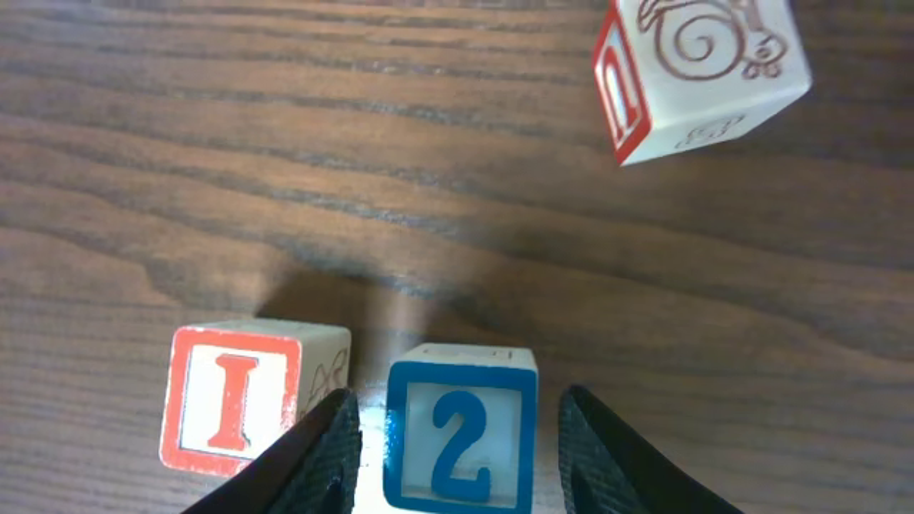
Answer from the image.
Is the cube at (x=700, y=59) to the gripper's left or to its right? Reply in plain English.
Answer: The cube at (x=700, y=59) is positioned to the gripper's right.
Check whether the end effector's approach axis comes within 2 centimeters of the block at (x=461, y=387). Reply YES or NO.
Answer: YES
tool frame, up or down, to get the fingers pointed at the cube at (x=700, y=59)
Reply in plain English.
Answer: For pointing at the cube at (x=700, y=59), the required vertical shift in the gripper frame is up.
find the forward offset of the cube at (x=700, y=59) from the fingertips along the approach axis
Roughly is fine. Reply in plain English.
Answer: Measured along the approach axis, the fingertips are short of the cube at (x=700, y=59) by 3 centimeters.
